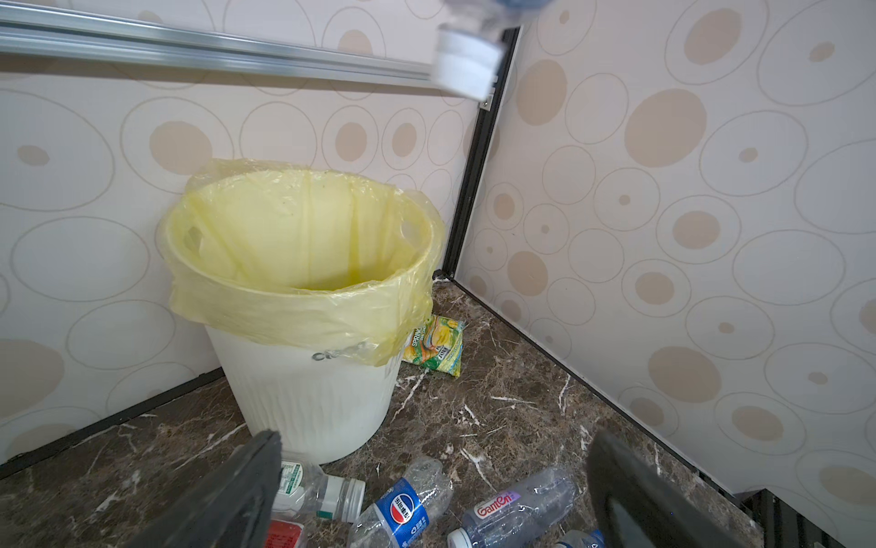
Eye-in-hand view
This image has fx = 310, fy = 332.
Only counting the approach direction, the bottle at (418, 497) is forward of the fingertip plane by 149 millimetres.
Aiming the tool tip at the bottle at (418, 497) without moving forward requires 16 millimetres left and 290 millimetres down.
